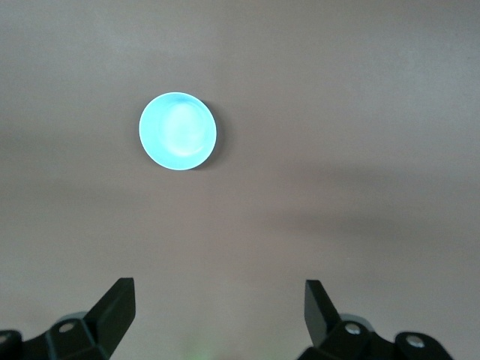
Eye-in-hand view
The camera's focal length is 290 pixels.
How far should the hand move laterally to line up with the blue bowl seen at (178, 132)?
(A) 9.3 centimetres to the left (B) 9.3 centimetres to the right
A
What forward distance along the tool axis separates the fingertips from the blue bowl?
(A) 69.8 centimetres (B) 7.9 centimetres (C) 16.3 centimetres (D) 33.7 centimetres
D
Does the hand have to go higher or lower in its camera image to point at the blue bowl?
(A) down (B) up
B
